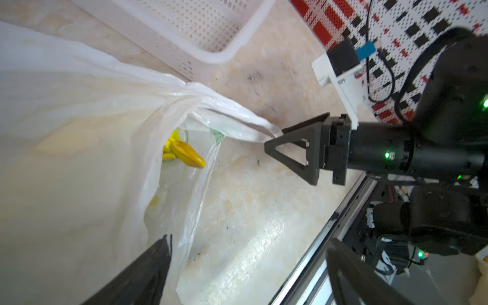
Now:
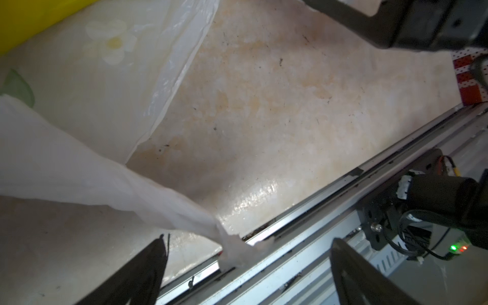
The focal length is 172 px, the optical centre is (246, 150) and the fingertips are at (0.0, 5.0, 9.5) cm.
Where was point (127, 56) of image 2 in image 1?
[163, 206]
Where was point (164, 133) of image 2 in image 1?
[195, 246]
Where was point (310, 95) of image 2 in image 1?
[283, 176]
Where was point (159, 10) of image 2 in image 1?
[177, 168]
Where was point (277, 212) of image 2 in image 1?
[287, 274]
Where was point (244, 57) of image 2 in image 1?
[234, 169]
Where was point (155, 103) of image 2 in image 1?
[187, 233]
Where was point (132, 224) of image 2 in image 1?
out of view
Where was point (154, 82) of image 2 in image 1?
[183, 219]
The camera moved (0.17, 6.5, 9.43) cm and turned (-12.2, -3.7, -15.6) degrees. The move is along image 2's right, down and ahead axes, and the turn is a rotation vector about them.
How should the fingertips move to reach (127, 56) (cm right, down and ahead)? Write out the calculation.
Match in image 1: (163, 206)
Lens distortion: small, but non-square pixels can throw off triangulation
Depth ≈ 15.8 cm
Right of the camera ≈ -11.0 cm
Down from the camera ≈ -8.2 cm
From the fingertips = (right, down, depth) - fingertips = (-11.0, -8.2, 15.8) - (0.0, 5.0, 9.5) = (-11.0, -13.2, 6.3) cm
If I closed now, would that point be between the fingertips? no
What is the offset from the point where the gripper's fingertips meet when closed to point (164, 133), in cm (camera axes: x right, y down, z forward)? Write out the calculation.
Match in image 1: (195, 246)
Lens distortion: small, but non-square pixels can throw off triangulation
Depth ≈ 16.6 cm
Right of the camera ≈ -8.0 cm
Down from the camera ≈ -1.5 cm
From the fingertips = (right, down, depth) - fingertips = (-8.0, -1.5, 16.6) - (0.0, 5.0, 9.5) = (-8.0, -6.5, 7.1) cm
If I closed now, would that point be between the fingertips? no
